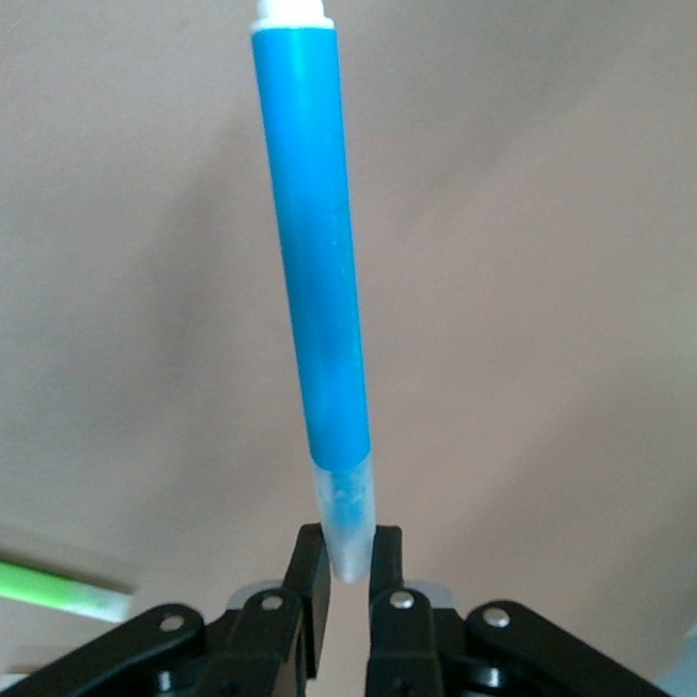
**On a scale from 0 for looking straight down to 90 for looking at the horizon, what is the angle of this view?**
31 deg

